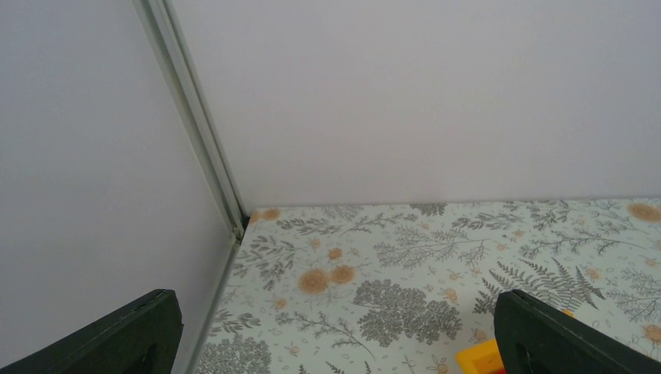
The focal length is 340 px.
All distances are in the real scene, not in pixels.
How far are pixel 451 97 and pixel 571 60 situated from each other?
0.142 metres

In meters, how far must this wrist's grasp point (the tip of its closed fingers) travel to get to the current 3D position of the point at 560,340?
0.052

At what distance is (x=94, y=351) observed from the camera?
64 mm

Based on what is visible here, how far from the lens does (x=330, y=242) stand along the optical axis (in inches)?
20.00

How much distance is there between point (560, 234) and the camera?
475 millimetres

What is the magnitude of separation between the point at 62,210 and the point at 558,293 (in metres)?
0.525

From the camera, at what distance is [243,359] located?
1.256 feet

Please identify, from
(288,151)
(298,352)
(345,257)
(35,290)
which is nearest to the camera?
(35,290)

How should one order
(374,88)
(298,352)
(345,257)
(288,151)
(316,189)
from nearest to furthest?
(298,352), (374,88), (345,257), (288,151), (316,189)

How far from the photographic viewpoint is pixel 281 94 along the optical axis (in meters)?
0.458

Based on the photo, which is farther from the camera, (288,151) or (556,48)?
(288,151)

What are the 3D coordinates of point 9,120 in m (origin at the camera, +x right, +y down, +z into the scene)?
(-0.225, -0.046, 0.234)

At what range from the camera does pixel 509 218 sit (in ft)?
1.671

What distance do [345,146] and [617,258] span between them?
391 millimetres

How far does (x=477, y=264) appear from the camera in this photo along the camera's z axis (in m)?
0.452

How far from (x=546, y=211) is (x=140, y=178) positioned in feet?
1.832

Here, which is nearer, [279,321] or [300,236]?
[279,321]

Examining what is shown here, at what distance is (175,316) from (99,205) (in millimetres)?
274

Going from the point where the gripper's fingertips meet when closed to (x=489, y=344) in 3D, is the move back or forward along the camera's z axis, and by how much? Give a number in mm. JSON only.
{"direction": "forward", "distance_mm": 200}

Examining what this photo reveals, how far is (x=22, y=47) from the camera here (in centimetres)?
24.5

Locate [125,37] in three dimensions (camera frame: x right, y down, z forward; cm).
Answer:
(-21.6, -15.5, 34.9)

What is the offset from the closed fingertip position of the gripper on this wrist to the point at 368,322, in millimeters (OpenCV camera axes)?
(42, 130, 309)

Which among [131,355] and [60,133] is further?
[60,133]

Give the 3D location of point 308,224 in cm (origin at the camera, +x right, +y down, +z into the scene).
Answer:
(-3.8, 6.1, 54.4)

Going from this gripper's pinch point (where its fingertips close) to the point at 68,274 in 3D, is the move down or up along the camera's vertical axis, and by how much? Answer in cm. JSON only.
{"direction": "down", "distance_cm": 3.8}

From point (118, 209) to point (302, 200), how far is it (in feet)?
0.964

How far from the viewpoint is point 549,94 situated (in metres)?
0.431
